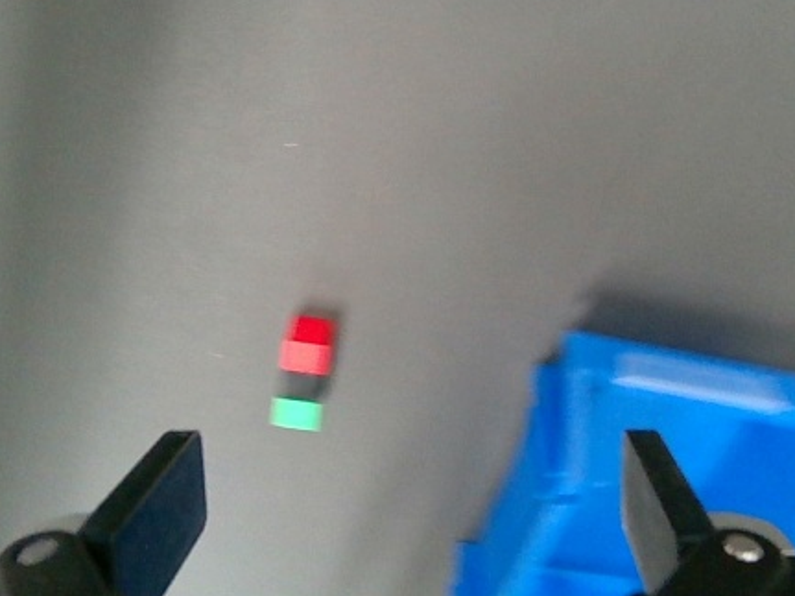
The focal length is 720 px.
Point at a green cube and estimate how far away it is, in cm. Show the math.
Pixel: (290, 414)
Endpoints: (271, 410), (322, 418)
Span in the image = √((322 − 271)² + (418 − 410)²) = 52 px
Real span ≈ 5.0 cm
Depth = focal length × real span ÷ span in the image = 720 × 5.0 ÷ 52 = 69.2 cm
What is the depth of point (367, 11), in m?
0.519
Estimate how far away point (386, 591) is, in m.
0.849
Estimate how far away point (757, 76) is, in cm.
55.8
